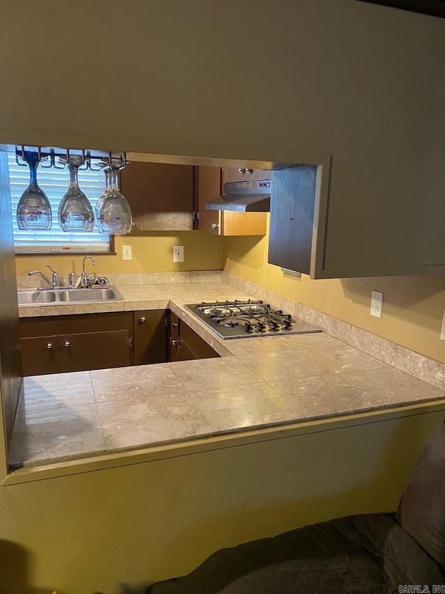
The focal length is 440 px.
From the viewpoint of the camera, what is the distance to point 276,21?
1.17 meters

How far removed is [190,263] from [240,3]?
2591 millimetres

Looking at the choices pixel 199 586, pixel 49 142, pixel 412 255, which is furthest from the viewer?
pixel 412 255

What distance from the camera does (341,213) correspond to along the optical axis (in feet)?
4.42

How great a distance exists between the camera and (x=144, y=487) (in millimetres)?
1269

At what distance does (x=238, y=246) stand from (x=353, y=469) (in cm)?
216

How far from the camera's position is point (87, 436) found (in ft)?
4.10

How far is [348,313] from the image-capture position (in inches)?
85.0

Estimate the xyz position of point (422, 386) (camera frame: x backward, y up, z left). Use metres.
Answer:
(-1.67, -0.34, -0.76)

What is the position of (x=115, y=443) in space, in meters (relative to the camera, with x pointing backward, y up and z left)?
(-1.23, -0.41, 0.30)

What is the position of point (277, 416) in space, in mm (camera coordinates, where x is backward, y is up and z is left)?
(-1406, -382, -177)

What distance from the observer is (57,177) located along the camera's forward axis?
125 inches

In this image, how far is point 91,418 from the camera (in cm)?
135

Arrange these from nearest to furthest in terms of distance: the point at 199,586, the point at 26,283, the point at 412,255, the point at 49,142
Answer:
the point at 49,142 < the point at 199,586 < the point at 412,255 < the point at 26,283

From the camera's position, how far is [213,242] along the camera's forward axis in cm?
370

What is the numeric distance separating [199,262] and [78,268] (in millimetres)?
980

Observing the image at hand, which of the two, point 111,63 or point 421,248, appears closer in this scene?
point 111,63

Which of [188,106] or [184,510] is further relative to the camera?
[184,510]

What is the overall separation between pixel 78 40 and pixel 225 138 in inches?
16.2

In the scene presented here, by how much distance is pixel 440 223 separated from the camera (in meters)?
1.47

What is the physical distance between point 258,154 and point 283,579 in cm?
115

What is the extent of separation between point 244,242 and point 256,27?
2174 millimetres

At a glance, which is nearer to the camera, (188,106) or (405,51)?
(188,106)
